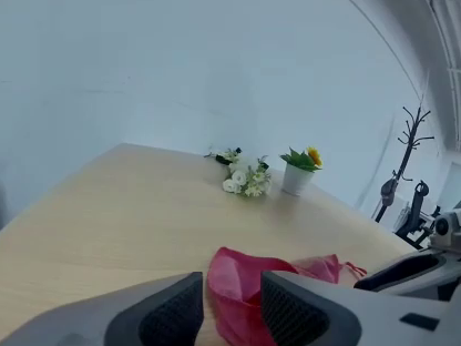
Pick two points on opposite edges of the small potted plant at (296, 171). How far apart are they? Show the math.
Actual size ≈ 10.9 cm
Edge pixels: (285, 172), (317, 170)
Size in the image = √((317 - 285)² + (172 - 170)²) = 32 px
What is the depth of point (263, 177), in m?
0.429
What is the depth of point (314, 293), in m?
0.070
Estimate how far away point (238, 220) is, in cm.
31.7
